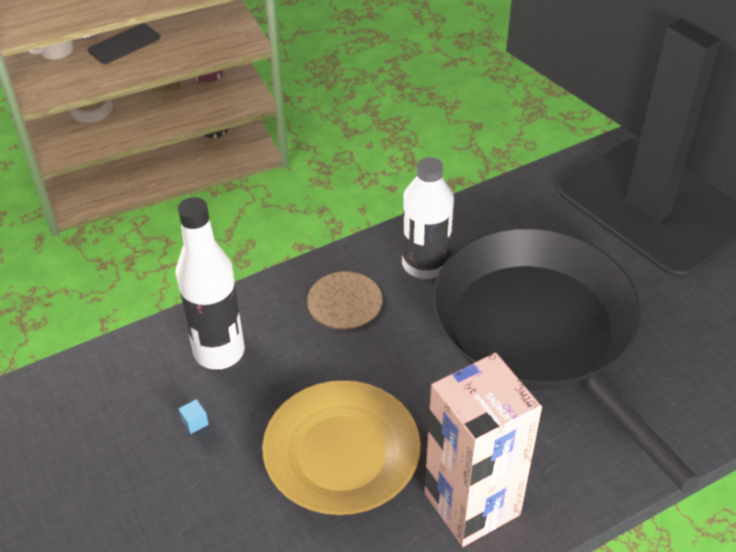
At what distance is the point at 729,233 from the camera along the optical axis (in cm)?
133.2

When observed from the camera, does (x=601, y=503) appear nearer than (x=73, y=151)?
Yes

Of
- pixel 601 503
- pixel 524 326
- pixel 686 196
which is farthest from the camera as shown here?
pixel 686 196

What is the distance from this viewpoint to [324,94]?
106.95 inches

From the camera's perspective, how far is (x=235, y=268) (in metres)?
2.304

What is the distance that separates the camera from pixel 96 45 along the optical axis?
228.4 centimetres

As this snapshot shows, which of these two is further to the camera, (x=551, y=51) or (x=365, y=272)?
(x=551, y=51)

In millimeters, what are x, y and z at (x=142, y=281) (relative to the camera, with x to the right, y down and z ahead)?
(-494, 13, 2279)

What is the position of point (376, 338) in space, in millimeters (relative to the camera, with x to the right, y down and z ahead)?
(10, 74, 1235)

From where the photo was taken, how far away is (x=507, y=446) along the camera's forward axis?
950 mm

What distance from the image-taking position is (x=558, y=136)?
2595 mm

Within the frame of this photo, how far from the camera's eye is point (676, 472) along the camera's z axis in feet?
3.369

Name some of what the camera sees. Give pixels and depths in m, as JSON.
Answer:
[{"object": "bottle", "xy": [427, 221], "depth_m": 1.223}, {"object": "box", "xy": [479, 447], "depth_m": 0.922}]

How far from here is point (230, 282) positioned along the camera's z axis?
1.125m

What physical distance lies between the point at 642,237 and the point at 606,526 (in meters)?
0.416

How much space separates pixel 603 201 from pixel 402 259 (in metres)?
0.286

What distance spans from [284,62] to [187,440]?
1.835m

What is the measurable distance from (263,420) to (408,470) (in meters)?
0.176
